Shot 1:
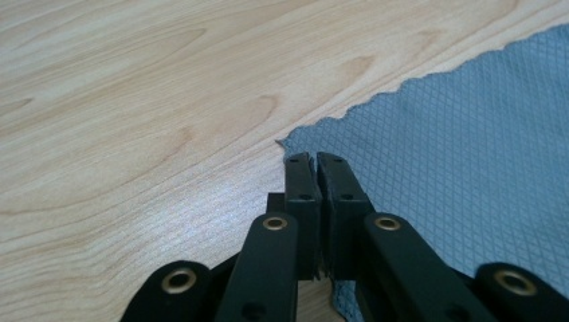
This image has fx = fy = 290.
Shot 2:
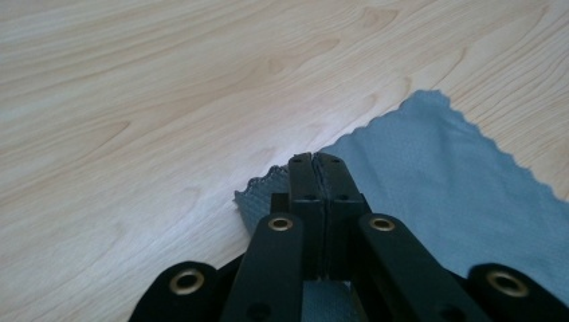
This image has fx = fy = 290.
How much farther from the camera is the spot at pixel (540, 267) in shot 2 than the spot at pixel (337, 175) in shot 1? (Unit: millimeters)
67 millimetres.
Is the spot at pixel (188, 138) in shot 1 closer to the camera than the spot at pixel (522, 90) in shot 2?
Yes.
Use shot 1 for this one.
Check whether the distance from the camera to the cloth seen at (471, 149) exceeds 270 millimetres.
No.
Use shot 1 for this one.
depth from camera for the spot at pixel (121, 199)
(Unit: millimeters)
~122 millimetres.
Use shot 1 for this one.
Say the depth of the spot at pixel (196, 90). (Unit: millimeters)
~143 millimetres.
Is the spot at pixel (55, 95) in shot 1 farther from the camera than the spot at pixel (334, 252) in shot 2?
Yes.
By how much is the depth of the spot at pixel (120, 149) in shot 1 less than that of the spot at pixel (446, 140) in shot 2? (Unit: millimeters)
57 millimetres.
